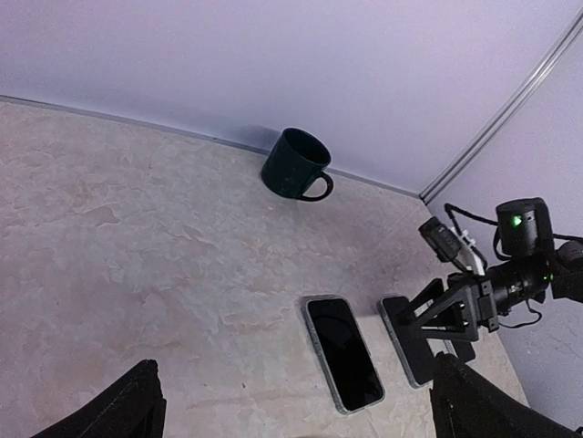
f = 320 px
The lateral shift required before the jaws line up with the phone at (351, 374) is 2.7 in right.
From the viewpoint of this photo, the phone at (351, 374) is 13.8 in away.
